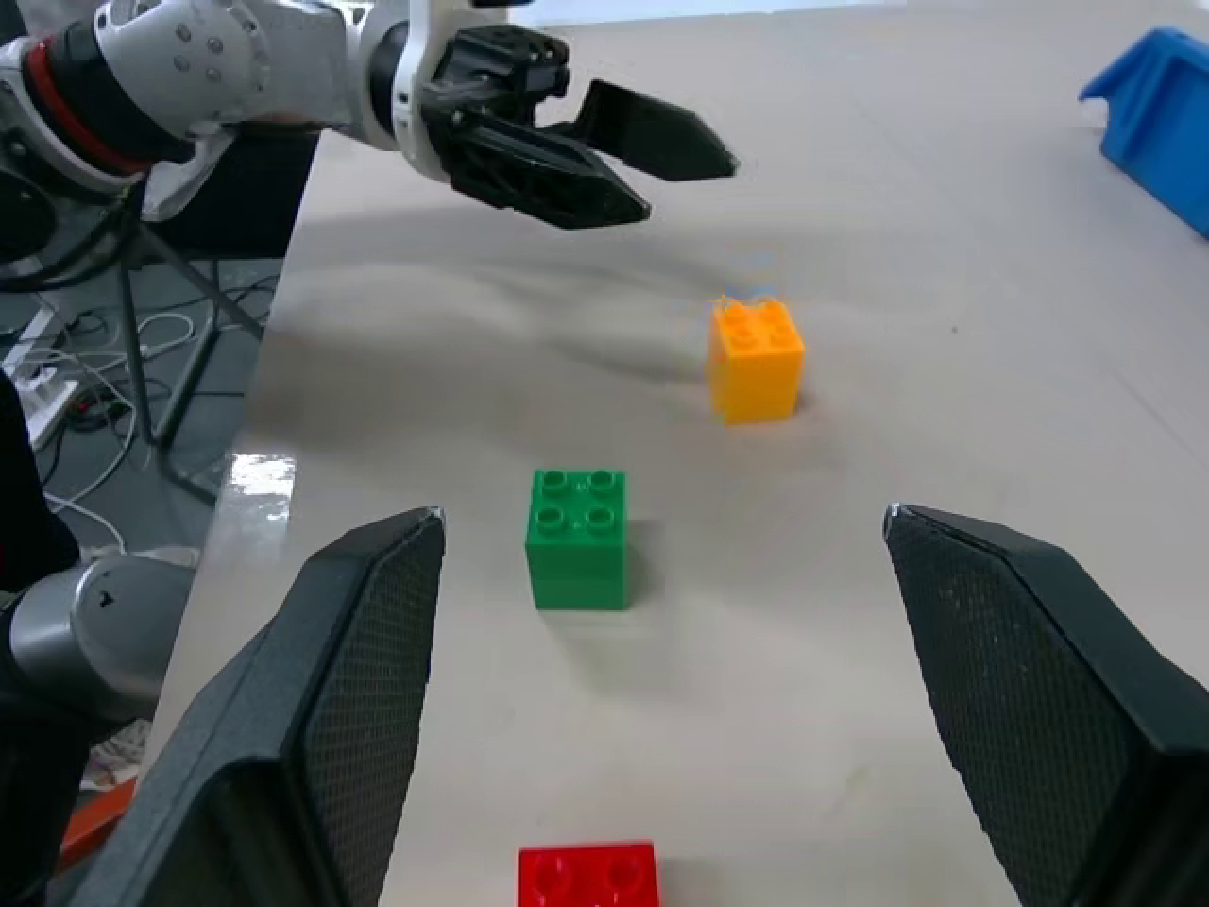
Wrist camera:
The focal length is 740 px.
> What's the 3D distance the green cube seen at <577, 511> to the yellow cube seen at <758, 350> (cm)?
~10.1 centimetres.
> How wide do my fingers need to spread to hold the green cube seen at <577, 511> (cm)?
~2.8 centimetres.
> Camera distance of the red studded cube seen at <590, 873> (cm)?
~15.7 centimetres.
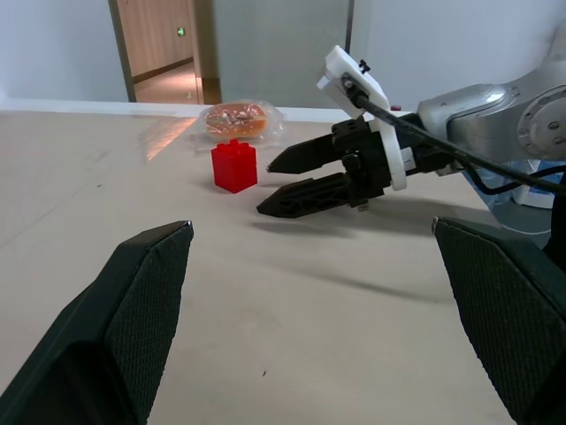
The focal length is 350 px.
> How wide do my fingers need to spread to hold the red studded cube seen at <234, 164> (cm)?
~4.2 centimetres.
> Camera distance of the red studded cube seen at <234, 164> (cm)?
~32.1 centimetres.
